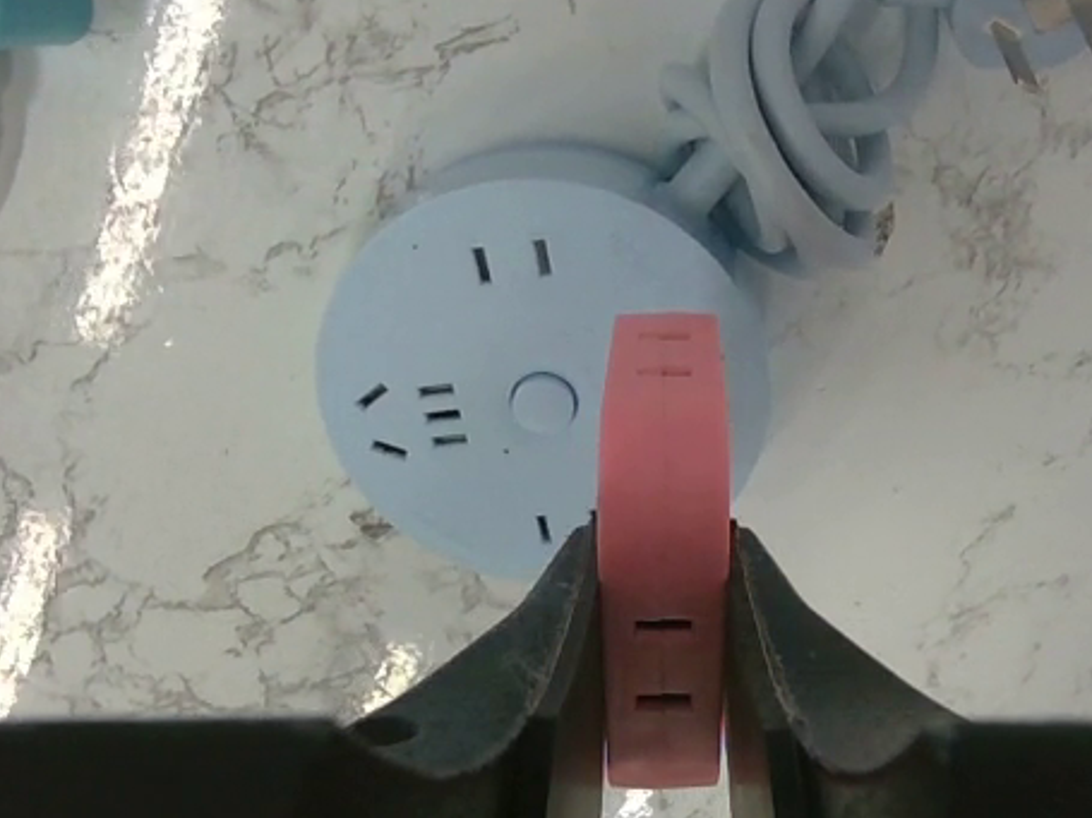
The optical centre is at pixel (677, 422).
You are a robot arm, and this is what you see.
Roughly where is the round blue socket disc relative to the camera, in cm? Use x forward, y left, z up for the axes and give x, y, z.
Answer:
20.8, 4.9, 0.3
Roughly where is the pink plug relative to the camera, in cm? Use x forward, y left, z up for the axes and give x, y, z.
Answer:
11.8, 0.2, -0.6
